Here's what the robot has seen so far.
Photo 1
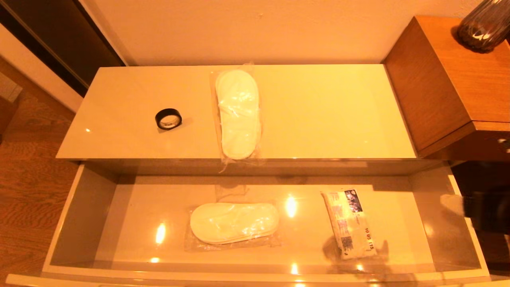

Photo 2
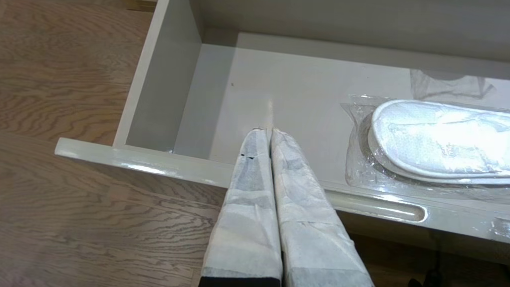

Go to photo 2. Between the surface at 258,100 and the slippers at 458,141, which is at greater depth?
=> The surface at 258,100.
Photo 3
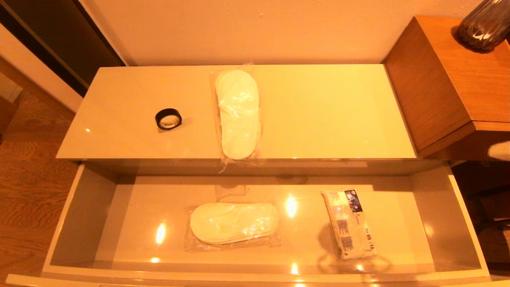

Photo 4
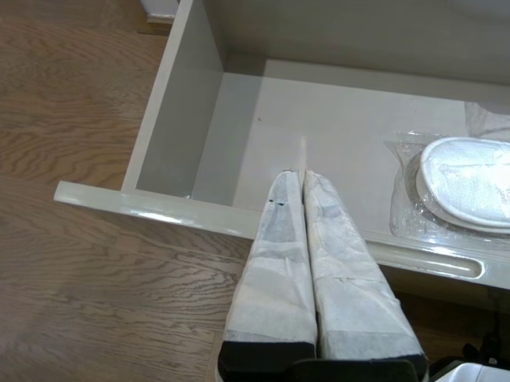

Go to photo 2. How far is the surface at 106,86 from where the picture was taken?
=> ~103.0 cm.
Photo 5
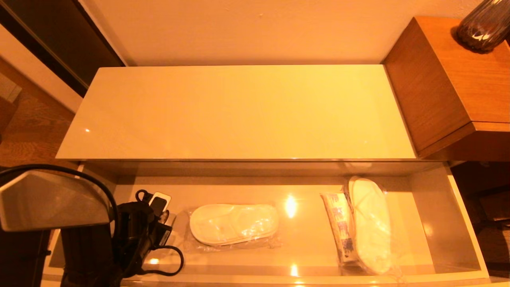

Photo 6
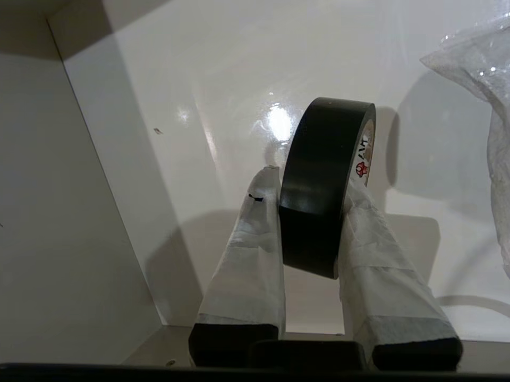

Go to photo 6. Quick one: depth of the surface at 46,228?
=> ~25.9 cm.
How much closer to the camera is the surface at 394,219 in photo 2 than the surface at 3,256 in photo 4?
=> 67.8 cm.
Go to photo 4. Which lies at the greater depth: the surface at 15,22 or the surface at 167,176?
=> The surface at 15,22.
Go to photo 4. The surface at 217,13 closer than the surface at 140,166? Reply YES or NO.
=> NO.
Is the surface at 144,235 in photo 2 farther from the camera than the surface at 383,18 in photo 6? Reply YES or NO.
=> YES.
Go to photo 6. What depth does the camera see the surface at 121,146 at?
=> ~29.2 cm.
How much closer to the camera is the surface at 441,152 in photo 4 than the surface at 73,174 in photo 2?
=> 48.0 cm.
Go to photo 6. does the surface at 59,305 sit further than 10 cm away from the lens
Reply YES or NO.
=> YES.
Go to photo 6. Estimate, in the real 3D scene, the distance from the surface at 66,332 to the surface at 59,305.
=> ~2.1 cm.
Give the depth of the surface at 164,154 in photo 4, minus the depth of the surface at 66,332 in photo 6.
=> 19.1 cm.
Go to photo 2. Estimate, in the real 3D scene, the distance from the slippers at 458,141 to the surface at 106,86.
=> ~96.6 cm.
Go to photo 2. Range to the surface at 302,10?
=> ~50.3 cm.
